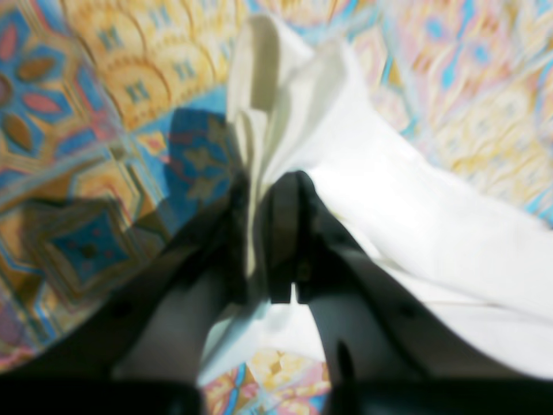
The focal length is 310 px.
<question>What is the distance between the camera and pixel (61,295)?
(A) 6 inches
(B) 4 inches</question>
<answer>(A)</answer>
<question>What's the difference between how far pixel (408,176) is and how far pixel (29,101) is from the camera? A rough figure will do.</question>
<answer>2 inches</answer>
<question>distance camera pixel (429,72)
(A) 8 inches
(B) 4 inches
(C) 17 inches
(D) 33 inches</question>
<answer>(A)</answer>
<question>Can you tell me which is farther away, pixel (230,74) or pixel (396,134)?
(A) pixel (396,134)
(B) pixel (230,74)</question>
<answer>(A)</answer>
